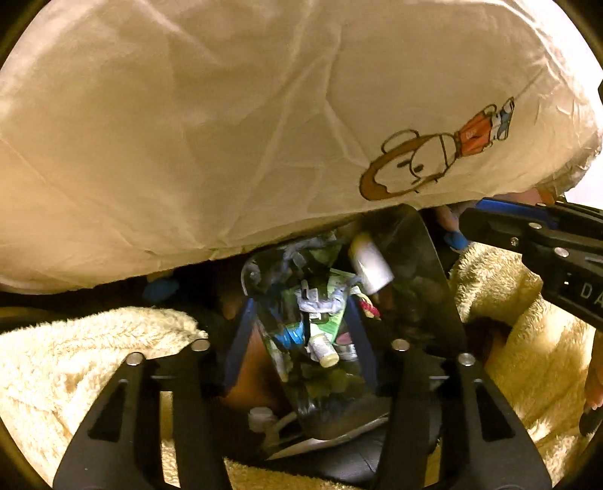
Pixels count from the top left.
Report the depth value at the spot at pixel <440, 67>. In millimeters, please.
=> 62 mm
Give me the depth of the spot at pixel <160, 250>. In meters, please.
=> 0.157 m
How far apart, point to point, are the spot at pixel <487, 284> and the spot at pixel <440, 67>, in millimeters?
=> 306 mm
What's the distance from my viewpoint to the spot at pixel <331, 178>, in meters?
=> 0.130 m
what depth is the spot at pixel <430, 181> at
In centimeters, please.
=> 16.0 cm
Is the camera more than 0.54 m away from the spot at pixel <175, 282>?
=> No
